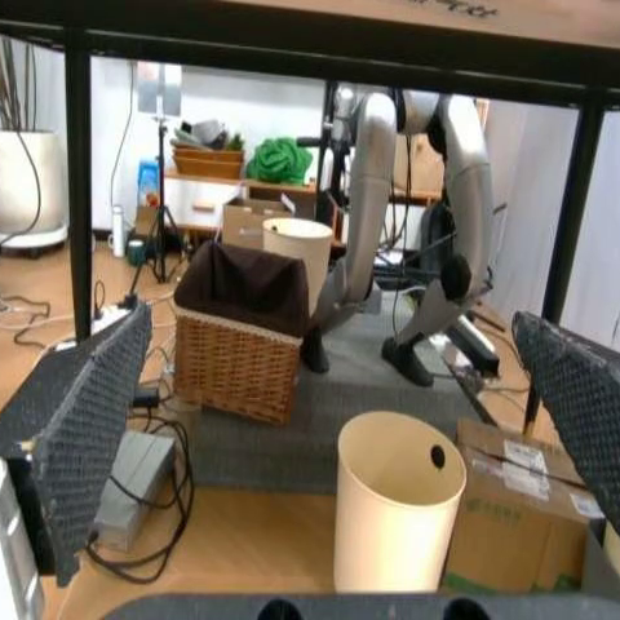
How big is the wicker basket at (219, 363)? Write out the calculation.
True size: about 29.5 cm
Opposite edges: (175, 352), (294, 382)
Size in the image = sqrt((294 - 175)^2 + (382 - 352)^2) = 123 px
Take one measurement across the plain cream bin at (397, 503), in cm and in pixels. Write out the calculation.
True size: about 20.0 cm
Opposite edges: (337, 501), (457, 506)
Size in the image = sqrt((457 - 337)^2 + (506 - 501)^2) = 120 px
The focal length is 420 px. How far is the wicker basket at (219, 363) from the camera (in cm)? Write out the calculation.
Depth = focal length * true size / size in the image = 420 * 29.5 / 123 = 100.7 cm
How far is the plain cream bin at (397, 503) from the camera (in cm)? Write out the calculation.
Depth = focal length * true size / size in the image = 420 * 20.0 / 120 = 70.0 cm
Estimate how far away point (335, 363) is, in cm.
134.7
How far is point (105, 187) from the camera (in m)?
2.607
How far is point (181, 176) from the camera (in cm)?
230.7
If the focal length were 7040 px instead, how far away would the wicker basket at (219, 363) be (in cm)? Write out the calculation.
Depth = focal length * true size / size in the image = 7040 * 29.5 / 123 = 1688.5 cm
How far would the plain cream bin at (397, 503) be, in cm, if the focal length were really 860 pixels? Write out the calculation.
Depth = focal length * true size / size in the image = 860 * 20.0 / 120 = 143.3 cm
